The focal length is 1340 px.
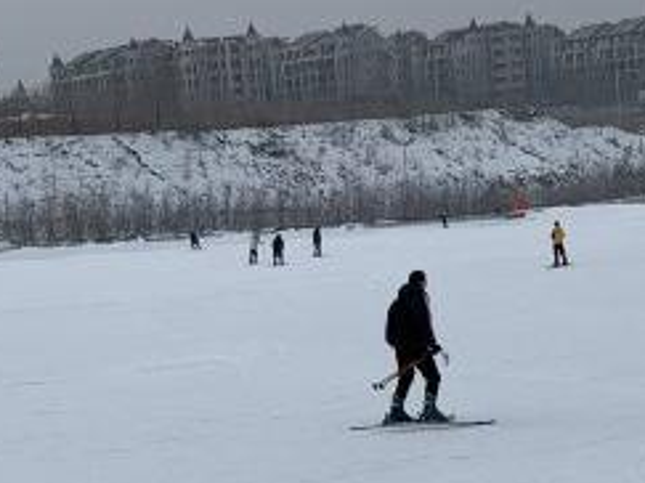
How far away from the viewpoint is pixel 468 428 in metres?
13.9

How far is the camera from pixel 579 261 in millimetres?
39964

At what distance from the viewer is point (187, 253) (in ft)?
200

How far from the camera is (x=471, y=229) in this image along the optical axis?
233 ft

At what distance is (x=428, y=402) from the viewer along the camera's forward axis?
14.1 meters

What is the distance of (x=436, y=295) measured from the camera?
30229 millimetres

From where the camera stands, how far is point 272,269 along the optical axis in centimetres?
4337
